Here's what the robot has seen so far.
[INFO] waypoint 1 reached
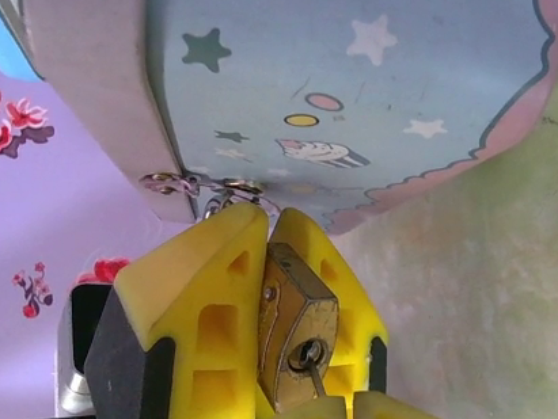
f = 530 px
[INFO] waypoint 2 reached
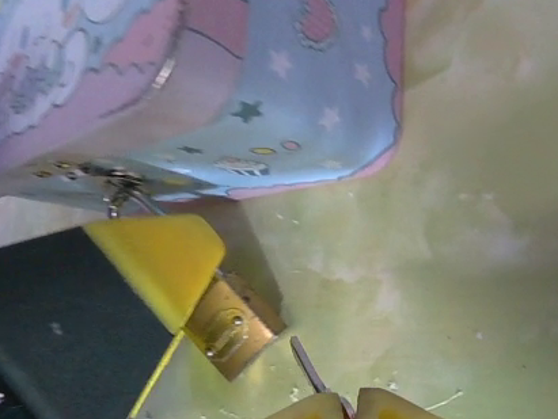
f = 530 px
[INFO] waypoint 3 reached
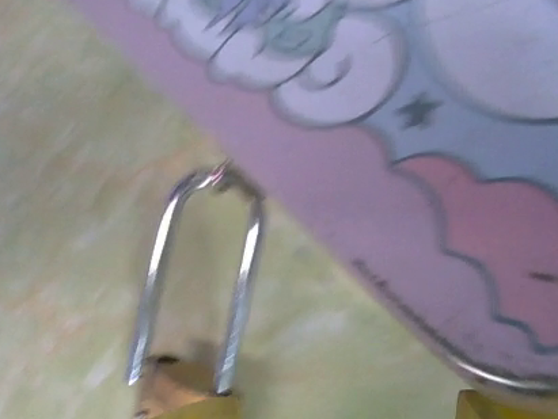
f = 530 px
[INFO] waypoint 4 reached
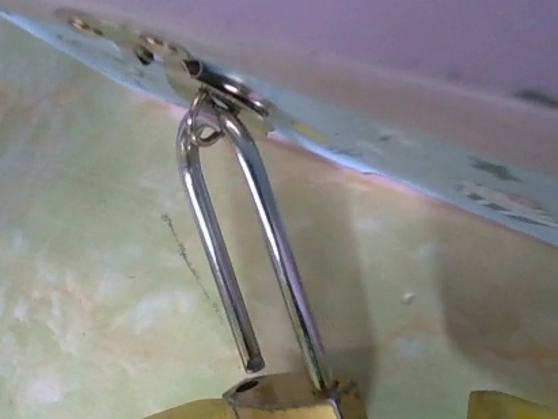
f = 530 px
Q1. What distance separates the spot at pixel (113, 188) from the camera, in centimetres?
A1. 16.6 centimetres.

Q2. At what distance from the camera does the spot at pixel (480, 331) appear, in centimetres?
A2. 10.0 centimetres.

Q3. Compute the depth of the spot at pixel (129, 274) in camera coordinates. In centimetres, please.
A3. 15.3 centimetres.

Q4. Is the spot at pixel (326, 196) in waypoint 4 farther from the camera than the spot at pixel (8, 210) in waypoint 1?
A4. No.

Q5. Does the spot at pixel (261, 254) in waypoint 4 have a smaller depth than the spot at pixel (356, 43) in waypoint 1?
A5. No.

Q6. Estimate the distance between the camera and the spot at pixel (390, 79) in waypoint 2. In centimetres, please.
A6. 14.9 centimetres.

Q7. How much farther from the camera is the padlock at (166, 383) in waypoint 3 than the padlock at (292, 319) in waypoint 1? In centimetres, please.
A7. 3.5 centimetres.

